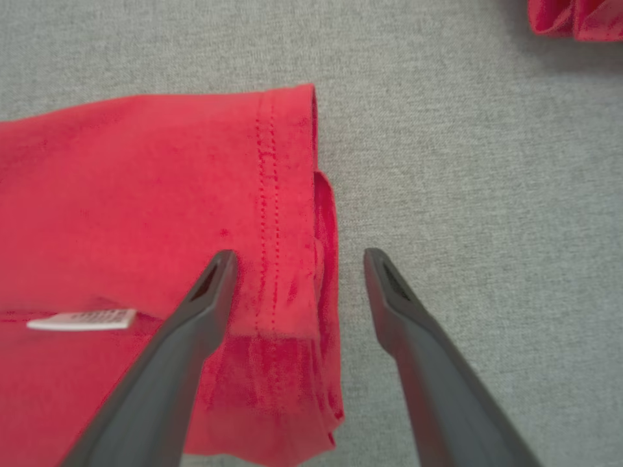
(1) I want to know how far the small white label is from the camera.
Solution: Maybe 4.1 inches.
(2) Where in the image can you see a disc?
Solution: I don't see the disc anywhere in the frame.
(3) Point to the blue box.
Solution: I don't see any blue box in this image.
